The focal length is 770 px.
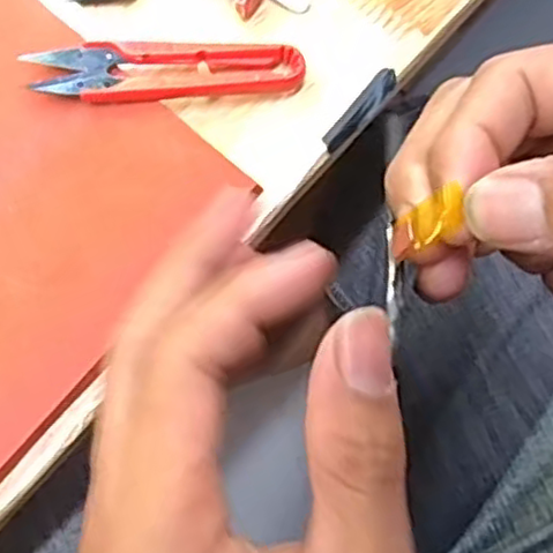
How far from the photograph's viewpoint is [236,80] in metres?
0.282

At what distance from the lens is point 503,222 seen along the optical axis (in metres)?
0.172

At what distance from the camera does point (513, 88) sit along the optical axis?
183 mm

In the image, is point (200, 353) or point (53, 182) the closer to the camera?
point (200, 353)

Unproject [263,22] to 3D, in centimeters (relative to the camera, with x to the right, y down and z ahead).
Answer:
(-0.5, -10.1, 30.0)

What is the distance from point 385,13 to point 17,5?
14.4 cm

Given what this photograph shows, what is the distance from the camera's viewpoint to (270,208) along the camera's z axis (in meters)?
0.286

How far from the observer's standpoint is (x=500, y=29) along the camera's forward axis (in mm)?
1134

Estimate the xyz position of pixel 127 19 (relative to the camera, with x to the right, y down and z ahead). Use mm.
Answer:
(-59, -103, 298)

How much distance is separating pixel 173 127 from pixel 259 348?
135mm

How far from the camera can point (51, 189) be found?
10.89 inches

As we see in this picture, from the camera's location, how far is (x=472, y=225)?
0.576 ft

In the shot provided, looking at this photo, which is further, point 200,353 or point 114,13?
point 114,13

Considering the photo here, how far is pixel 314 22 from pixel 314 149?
5.3cm

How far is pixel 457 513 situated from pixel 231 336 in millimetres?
320

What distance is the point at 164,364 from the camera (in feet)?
0.546

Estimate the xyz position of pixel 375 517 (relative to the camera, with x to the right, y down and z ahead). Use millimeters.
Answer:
(20, 49, 161)

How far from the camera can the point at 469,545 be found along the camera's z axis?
1.418 ft

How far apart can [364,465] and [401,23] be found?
0.653ft

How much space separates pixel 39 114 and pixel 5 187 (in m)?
0.031
